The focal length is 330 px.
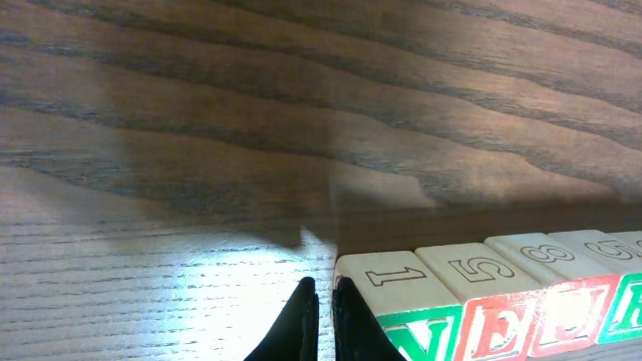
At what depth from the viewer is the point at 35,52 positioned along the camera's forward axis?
0.241 ft

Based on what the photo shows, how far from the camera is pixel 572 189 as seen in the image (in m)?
0.131

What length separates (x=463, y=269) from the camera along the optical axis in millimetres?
103

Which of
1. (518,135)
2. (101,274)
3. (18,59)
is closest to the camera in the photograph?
(18,59)

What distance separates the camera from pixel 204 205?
3.72 inches

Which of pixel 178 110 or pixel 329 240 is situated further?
pixel 329 240

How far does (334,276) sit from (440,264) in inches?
1.41

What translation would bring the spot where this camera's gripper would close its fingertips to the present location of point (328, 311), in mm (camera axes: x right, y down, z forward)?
(3, 13, 22)

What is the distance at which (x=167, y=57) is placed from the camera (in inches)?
3.17

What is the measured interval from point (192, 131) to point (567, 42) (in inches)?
4.88

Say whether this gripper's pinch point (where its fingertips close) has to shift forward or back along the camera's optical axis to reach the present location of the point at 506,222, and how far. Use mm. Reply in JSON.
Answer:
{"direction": "forward", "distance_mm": 32}

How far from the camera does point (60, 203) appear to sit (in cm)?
8.5

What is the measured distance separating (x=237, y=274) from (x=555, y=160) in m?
0.124

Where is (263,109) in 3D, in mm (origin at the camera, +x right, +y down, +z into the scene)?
(-17, -20, 90)

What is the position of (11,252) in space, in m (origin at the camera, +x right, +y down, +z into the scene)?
(-0.082, 0.019, 0.085)

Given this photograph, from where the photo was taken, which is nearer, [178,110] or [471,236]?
[178,110]

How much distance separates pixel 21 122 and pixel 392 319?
0.337 feet

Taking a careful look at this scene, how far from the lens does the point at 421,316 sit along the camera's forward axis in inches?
3.35

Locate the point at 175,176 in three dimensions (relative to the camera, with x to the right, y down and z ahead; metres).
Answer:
(-0.041, -0.001, 0.090)

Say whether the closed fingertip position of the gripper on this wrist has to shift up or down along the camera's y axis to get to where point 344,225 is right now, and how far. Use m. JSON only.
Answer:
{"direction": "up", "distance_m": 0.019}

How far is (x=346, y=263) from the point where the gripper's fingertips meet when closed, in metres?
0.016

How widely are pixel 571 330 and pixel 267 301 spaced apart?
0.321 feet

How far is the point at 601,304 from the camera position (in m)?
0.102

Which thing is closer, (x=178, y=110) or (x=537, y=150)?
(x=178, y=110)

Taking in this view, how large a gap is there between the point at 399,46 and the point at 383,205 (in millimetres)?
50

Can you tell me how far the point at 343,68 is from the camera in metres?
0.092

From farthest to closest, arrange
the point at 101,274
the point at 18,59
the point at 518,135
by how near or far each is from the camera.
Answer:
the point at 518,135, the point at 101,274, the point at 18,59
